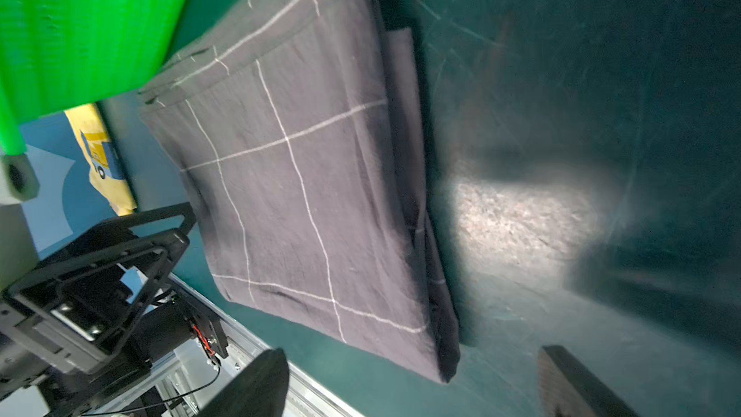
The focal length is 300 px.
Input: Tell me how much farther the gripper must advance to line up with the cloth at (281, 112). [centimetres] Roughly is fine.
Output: 9
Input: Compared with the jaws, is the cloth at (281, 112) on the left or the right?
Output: left
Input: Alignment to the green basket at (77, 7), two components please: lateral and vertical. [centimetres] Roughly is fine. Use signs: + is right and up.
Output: [-17, 10]
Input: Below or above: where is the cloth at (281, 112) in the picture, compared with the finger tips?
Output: above
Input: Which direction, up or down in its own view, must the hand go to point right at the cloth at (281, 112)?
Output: up
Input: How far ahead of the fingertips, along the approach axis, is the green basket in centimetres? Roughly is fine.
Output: 12
